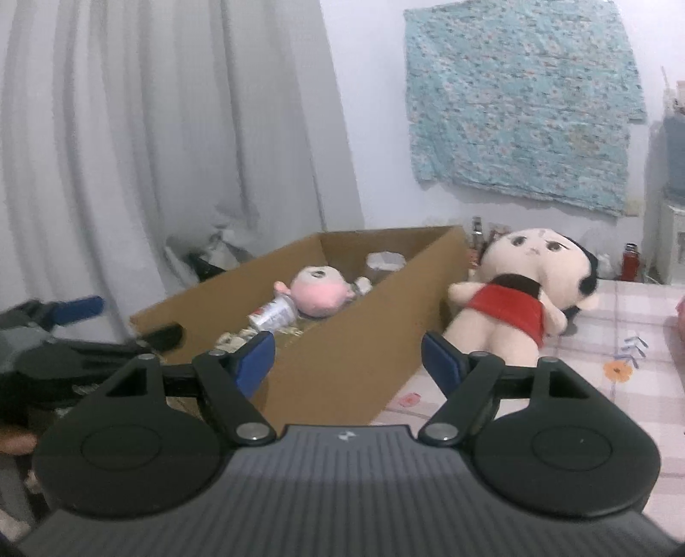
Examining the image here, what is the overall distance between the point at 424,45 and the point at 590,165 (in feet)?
3.32

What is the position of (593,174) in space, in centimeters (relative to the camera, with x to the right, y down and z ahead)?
(113.2, -47.9, 110.3)

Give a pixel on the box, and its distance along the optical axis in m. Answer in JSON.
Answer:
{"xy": [343, 369], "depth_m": 0.219}

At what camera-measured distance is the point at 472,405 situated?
68mm

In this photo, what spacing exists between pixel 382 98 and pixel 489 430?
1816 millimetres

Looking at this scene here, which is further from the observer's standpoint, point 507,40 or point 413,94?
point 413,94

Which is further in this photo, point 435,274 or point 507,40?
point 507,40

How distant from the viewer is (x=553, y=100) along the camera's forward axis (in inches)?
42.48

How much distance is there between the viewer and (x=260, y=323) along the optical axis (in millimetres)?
414

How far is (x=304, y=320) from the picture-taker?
17.24 inches

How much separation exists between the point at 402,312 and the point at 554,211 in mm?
1463

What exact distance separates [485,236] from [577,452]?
5.634 ft

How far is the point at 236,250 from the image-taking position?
1525mm

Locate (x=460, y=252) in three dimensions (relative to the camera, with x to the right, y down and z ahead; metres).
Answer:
(0.131, -0.030, 0.364)

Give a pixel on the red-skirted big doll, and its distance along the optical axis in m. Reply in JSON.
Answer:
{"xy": [520, 296], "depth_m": 0.248}

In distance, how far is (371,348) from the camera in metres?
0.24

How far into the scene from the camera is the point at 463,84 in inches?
51.15

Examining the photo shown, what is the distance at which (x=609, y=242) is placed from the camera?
1172 mm

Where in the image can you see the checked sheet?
(621, 343)

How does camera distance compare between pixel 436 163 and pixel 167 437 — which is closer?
pixel 167 437
